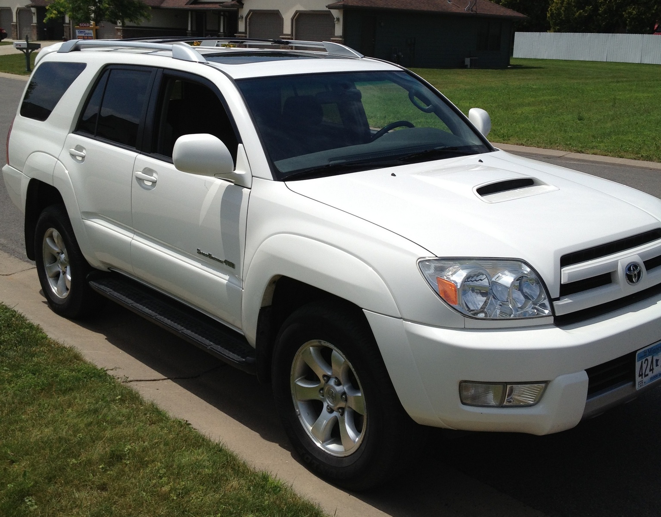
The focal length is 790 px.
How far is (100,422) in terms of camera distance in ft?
13.4

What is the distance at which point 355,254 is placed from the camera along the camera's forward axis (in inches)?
132

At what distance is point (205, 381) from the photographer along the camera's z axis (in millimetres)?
4883

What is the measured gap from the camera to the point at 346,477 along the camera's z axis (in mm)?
3561

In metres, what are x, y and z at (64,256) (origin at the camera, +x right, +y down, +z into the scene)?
(-1.92, -0.02, 5.68)

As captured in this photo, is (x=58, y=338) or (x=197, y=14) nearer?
(x=58, y=338)

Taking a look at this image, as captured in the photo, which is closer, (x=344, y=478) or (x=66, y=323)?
(x=344, y=478)

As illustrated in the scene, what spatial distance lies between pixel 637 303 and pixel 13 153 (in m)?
4.63

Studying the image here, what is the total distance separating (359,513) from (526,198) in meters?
1.64

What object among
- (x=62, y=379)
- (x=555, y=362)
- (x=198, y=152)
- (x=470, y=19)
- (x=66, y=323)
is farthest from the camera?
(x=470, y=19)

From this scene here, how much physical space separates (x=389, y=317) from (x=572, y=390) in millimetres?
774

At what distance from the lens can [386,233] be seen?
3.32 meters

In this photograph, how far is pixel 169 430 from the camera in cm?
404

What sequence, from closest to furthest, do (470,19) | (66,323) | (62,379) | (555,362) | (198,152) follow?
(555,362)
(198,152)
(62,379)
(66,323)
(470,19)

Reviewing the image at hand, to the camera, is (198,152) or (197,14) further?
(197,14)

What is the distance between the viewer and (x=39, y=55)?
240 inches

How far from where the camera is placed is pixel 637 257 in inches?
137

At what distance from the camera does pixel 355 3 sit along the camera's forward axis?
37219 millimetres

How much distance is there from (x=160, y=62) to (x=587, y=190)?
8.61ft

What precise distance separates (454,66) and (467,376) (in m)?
42.6

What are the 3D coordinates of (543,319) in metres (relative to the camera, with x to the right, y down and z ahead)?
(0.85, 0.24, 3.15)

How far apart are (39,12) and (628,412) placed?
63.0 m

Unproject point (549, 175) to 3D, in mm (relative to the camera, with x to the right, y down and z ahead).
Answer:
(1185, -452, 4277)
